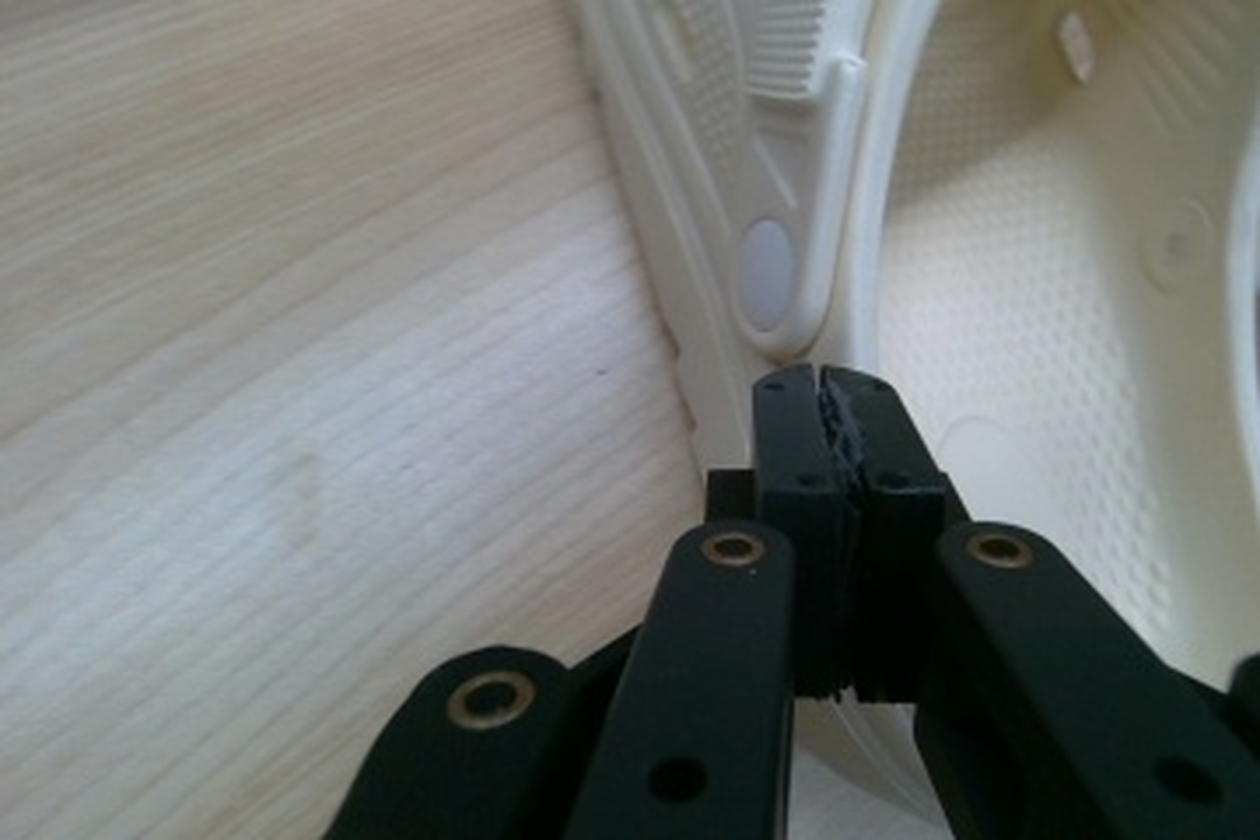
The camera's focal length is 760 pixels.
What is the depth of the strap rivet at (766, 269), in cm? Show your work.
True size ≈ 1.6 cm
Opposite edges: (766, 222), (766, 330)
Size in the image = 330 - 222 = 108 px
Distance = focal length * true size / size in the image = 760 * 1.6 / 108 = 11.3 cm
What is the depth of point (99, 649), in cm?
12.5
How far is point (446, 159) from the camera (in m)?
0.159
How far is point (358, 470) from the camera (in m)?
0.141
